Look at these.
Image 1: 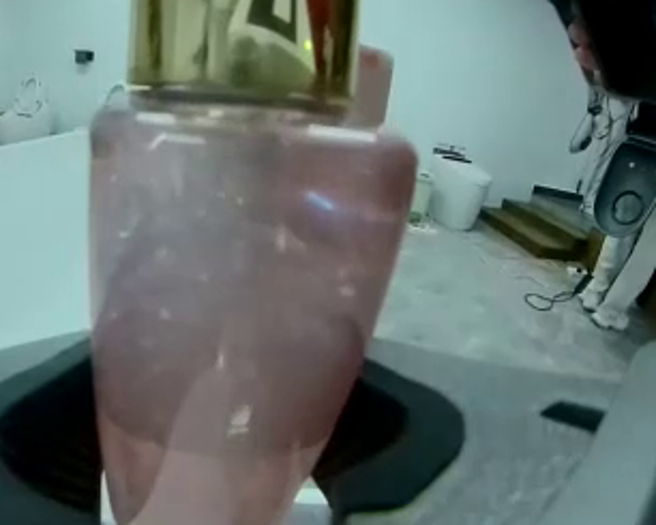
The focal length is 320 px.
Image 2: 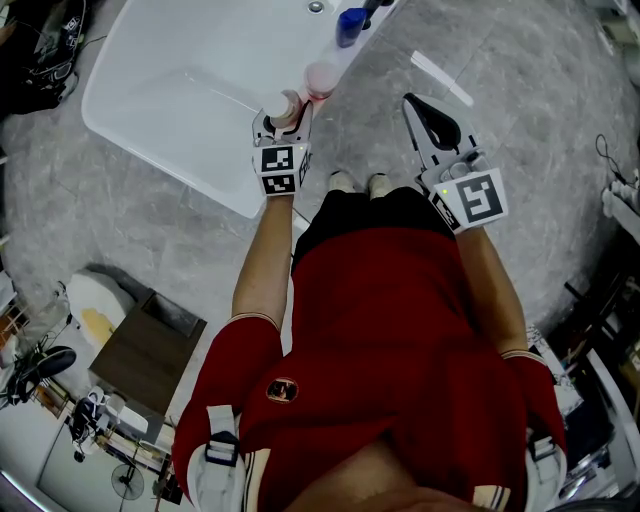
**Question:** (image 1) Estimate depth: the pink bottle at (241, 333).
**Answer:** About 0.07 metres

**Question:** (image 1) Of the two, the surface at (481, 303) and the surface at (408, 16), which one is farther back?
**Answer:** The surface at (408, 16)

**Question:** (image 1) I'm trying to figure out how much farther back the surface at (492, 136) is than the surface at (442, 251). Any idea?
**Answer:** About 0.84 metres

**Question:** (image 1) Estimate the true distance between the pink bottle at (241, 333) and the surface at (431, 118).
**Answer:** About 3.44 metres

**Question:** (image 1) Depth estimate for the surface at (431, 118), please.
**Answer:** About 3.06 metres

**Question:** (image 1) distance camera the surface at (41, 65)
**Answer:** About 2.01 metres

